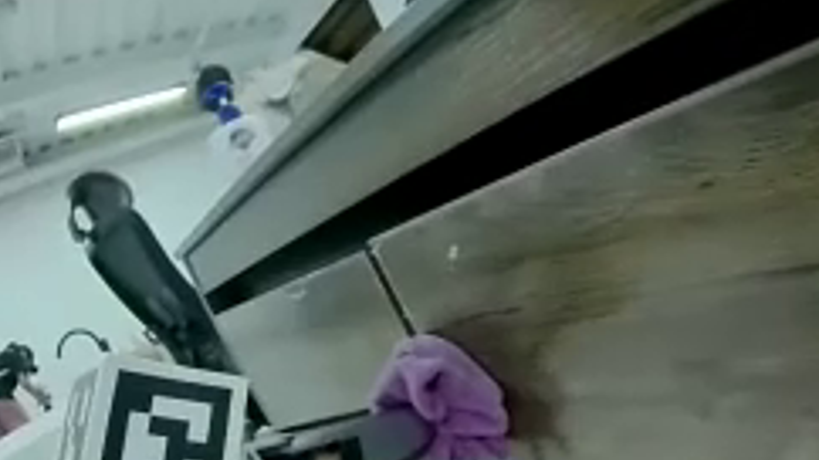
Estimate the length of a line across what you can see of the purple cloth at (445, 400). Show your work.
Real size ≈ 7.6 cm
Endpoints: (373, 400), (502, 400)
Size in the image = 502 − 373 = 129 px
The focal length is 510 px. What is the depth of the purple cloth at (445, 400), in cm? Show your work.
Depth = focal length × real size / size in the image = 510 × 7.6 / 129 = 30.0 cm
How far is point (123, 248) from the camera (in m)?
1.199
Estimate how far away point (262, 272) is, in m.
0.449
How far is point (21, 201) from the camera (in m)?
3.695
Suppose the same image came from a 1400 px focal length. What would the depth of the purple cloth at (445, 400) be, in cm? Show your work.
Depth = focal length × real size / size in the image = 1400 × 7.6 / 129 = 82.5 cm
